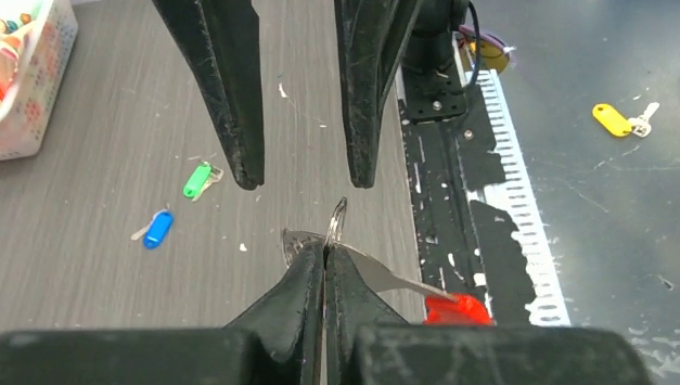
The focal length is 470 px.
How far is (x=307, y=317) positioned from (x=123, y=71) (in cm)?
73.4

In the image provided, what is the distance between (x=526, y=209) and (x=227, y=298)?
0.329 meters

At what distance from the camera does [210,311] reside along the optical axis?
1.597 feet

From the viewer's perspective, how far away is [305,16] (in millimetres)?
714

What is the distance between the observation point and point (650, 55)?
22.69 inches

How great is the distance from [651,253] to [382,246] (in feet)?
0.848

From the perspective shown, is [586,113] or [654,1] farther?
[654,1]

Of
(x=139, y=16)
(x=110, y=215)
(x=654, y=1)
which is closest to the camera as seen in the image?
(x=110, y=215)

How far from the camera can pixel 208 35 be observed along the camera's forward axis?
0.122 meters

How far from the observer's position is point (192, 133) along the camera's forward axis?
2.037 feet

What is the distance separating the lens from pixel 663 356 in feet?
1.327

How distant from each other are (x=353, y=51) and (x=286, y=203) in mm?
429

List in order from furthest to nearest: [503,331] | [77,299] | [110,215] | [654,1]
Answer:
[654,1]
[110,215]
[77,299]
[503,331]

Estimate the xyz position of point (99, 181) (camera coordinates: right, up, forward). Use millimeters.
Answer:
(-314, 14, 602)

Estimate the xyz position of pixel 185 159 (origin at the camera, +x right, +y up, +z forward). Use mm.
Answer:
(-199, 42, 600)

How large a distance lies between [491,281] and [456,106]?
0.221 m

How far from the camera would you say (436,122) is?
0.571 meters

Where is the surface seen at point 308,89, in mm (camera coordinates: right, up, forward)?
(-43, 139, 633)

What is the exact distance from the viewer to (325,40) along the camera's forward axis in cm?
68.0

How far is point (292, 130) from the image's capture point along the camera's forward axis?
1.967ft

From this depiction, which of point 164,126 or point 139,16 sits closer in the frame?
point 164,126

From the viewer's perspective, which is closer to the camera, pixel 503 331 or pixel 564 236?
pixel 503 331

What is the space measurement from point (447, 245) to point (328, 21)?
398 millimetres
